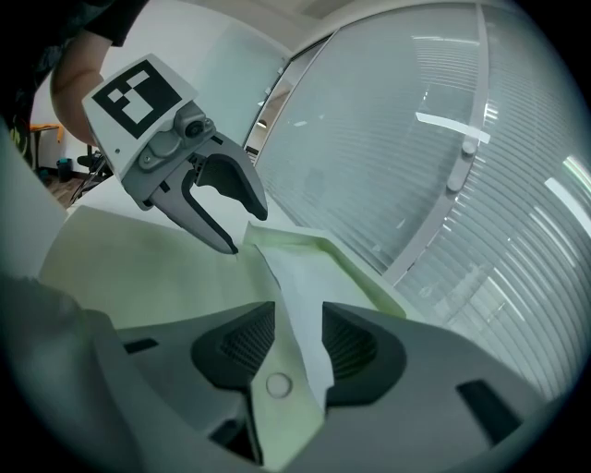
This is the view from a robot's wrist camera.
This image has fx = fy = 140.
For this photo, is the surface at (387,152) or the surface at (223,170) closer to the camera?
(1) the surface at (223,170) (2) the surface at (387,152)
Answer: 1
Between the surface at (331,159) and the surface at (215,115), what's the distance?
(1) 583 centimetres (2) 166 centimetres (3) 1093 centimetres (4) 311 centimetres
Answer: 2
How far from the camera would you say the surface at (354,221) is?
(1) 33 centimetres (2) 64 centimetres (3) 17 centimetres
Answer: 1
